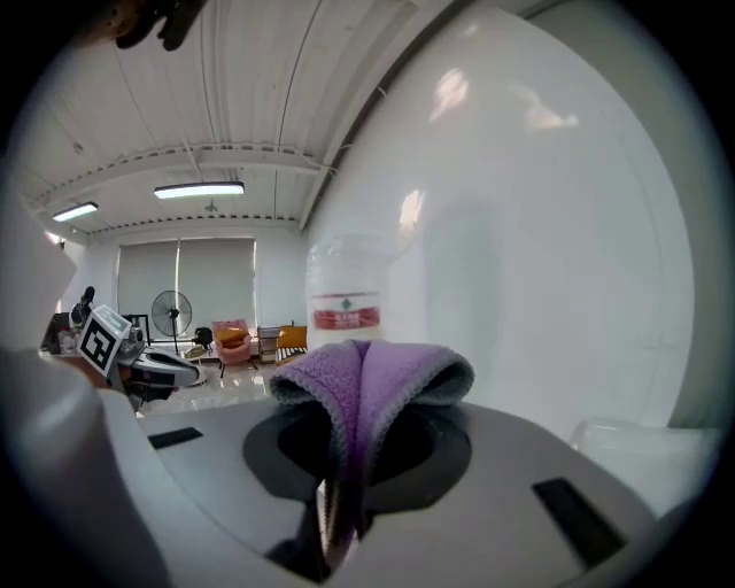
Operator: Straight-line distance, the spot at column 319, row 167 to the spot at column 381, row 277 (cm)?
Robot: My estimate is 208.6 centimetres.
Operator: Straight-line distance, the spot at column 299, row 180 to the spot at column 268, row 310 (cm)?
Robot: My estimate is 244.5 centimetres.
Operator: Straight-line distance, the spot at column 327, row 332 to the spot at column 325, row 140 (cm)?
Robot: My estimate is 212.7 centimetres.
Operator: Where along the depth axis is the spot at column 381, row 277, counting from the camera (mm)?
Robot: The depth is 512 millimetres.
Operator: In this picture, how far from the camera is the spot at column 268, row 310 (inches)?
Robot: It's roughly 126.2 inches from the lens.
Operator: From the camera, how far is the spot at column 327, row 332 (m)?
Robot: The camera is 0.475 metres from the spot at column 327, row 332.
